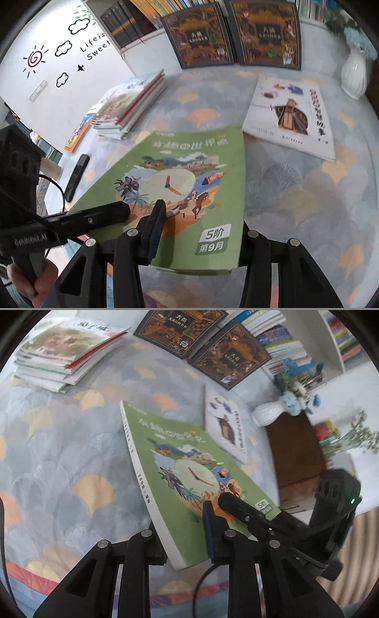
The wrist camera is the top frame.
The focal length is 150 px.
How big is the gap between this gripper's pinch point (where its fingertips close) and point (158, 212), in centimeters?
3.8

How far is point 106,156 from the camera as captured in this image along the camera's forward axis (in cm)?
32.9

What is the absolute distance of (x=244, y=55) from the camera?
319mm

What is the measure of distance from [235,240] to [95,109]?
766 mm

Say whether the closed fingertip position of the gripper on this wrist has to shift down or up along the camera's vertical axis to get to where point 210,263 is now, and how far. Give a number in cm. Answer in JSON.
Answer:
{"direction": "down", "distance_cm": 1.9}

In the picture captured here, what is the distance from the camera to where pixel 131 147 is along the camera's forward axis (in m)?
0.306

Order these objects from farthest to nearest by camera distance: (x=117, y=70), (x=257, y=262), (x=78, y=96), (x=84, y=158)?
(x=117, y=70) → (x=78, y=96) → (x=84, y=158) → (x=257, y=262)

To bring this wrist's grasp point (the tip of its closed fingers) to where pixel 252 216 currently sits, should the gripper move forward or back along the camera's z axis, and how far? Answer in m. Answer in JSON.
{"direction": "forward", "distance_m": 0.036}

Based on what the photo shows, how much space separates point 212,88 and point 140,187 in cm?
29.4

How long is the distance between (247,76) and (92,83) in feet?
5.611

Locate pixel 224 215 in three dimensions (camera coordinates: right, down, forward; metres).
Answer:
(0.024, 0.034, 0.098)

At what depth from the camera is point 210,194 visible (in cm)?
12.8

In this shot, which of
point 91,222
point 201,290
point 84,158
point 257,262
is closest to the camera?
point 257,262

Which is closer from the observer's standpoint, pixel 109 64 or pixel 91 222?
pixel 91 222

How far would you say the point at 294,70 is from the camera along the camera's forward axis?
28.0 centimetres

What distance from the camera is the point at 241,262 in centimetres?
6.5

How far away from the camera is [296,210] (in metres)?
0.146

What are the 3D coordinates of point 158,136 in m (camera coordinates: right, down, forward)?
(-0.063, -0.059, 0.266)

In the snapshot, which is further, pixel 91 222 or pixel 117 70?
pixel 117 70

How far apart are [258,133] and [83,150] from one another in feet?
1.815

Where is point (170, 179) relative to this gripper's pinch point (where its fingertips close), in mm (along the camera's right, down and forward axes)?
(-25, -23, 40)

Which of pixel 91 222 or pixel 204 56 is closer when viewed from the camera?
pixel 91 222

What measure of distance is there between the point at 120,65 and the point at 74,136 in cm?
153.4

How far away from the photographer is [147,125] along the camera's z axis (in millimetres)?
323

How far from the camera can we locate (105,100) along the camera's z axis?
24.07 inches

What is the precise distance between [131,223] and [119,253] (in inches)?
2.54

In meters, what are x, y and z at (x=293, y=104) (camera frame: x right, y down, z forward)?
(0.203, -0.126, 0.218)
